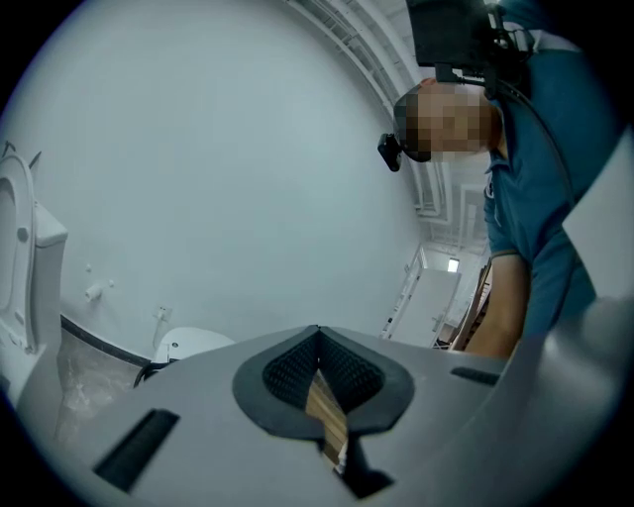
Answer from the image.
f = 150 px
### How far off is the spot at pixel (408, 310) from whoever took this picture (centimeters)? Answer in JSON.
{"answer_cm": 241}

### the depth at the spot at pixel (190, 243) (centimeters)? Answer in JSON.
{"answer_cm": 53}

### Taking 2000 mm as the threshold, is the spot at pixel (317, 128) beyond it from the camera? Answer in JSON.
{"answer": false}

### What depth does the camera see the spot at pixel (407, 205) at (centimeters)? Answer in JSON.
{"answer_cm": 162}

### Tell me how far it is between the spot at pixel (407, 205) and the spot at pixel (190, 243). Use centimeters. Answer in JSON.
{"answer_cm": 204}

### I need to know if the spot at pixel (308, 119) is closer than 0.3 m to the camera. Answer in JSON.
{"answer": false}

